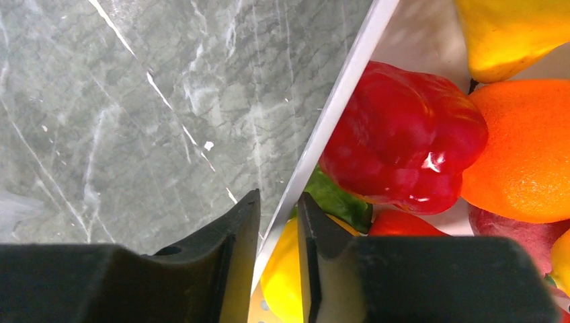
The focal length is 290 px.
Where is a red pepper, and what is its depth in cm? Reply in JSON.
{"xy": [409, 138], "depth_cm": 11.0}
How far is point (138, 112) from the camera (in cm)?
20.7
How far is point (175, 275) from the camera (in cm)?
4.5
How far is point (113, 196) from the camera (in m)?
0.25
